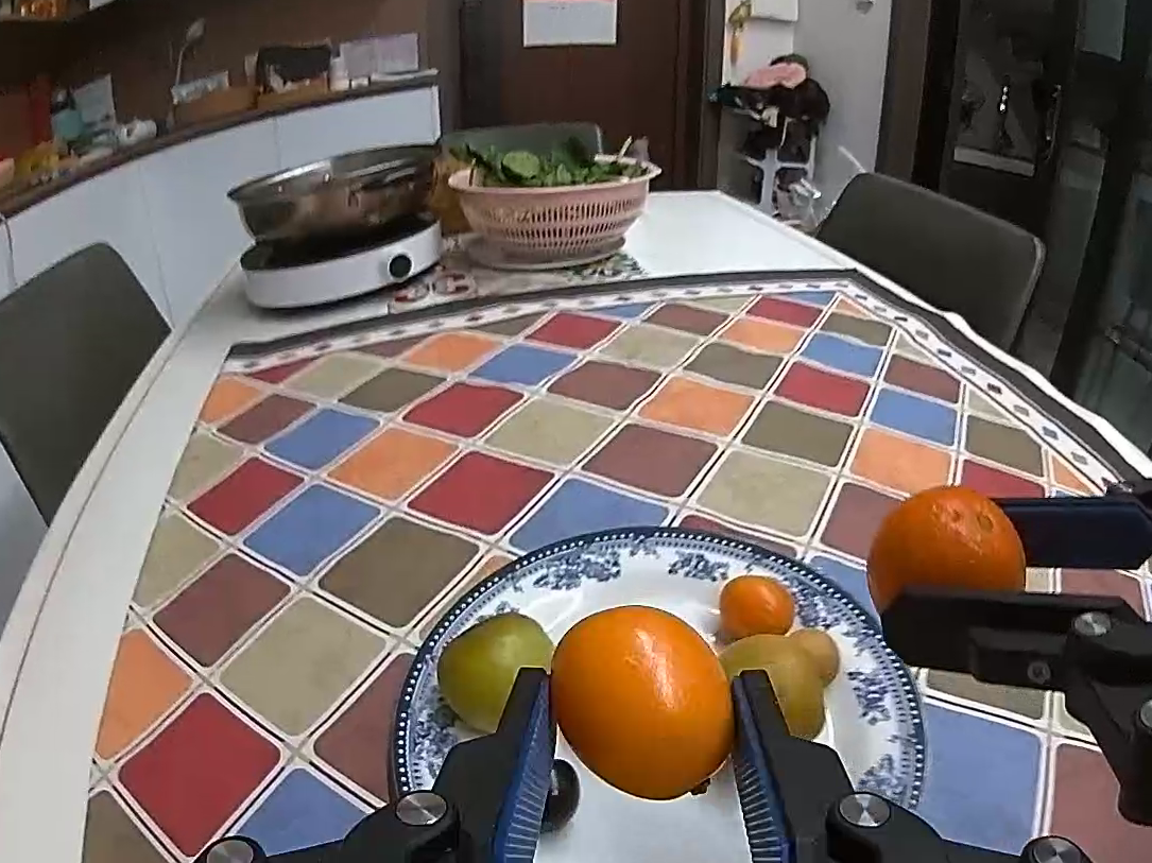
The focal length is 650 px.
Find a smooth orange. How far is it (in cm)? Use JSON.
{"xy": [946, 536], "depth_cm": 12.9}
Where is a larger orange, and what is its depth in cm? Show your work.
Location: (639, 694)
Edge pixels: (586, 617), (700, 782)
Apparent span = sqrt((700 - 586)^2 + (782 - 617)^2) = 201 px
Actual span ≈ 3.5 cm
Distance = focal length * actual span / apparent span = 650 * 3.5 / 201 = 11.3 cm
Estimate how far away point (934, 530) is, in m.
0.131
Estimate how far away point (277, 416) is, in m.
0.454
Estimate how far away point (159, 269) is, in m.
1.360
